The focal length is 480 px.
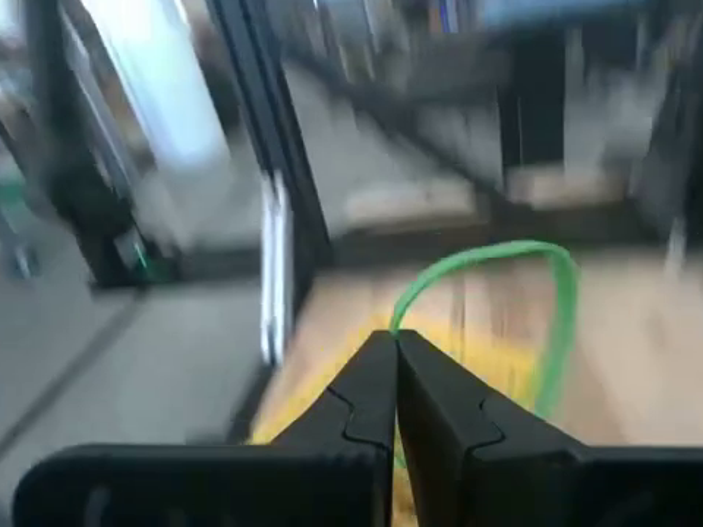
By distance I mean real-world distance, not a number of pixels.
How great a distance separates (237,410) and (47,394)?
1.804 meters

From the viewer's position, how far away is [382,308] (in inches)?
16.09

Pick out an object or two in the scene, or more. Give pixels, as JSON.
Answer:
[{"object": "bin", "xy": [320, 384]}, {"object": "green rubber band", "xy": [563, 299]}]

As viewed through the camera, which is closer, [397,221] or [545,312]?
[545,312]

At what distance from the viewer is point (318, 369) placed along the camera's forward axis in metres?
0.359

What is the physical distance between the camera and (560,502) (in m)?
0.039

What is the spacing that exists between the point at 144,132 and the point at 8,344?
1971mm

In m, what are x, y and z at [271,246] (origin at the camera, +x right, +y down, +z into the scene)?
(-0.068, -0.014, 0.408)

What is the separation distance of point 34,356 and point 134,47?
2.223 m

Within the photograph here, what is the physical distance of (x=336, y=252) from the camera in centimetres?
48.2

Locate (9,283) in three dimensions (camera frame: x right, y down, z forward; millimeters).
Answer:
(-2037, 117, 2807)

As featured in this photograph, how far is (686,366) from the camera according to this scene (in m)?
0.288

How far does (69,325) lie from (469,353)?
2347 mm

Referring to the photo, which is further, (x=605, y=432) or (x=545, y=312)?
(x=545, y=312)

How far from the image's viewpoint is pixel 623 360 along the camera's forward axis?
304 mm

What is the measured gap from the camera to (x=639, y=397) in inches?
10.93

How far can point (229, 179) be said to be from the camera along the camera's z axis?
11.270ft

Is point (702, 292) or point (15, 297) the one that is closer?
point (702, 292)
